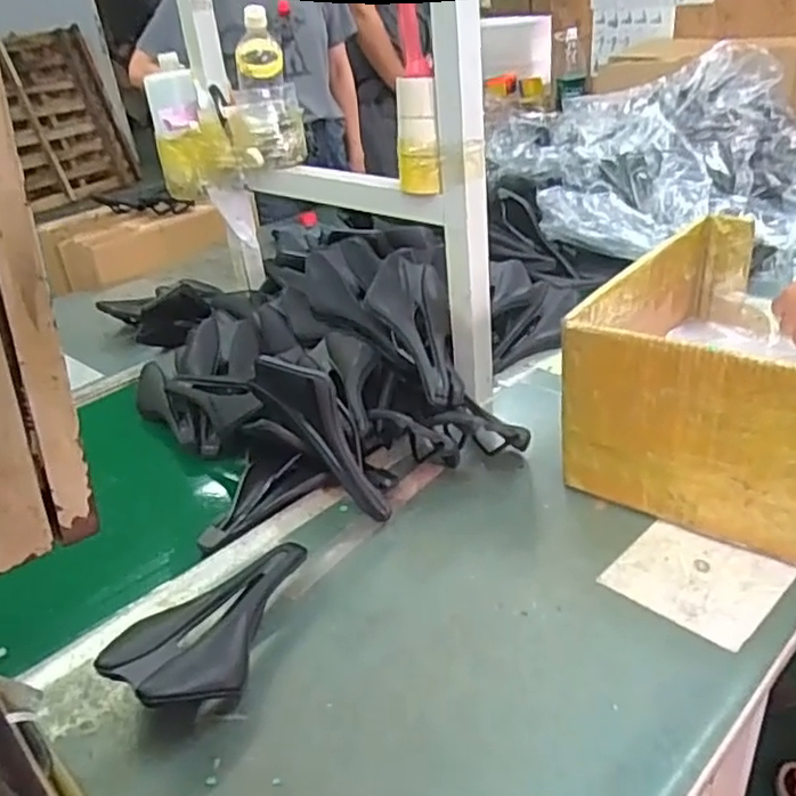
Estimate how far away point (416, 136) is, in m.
0.919
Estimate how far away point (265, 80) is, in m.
1.097
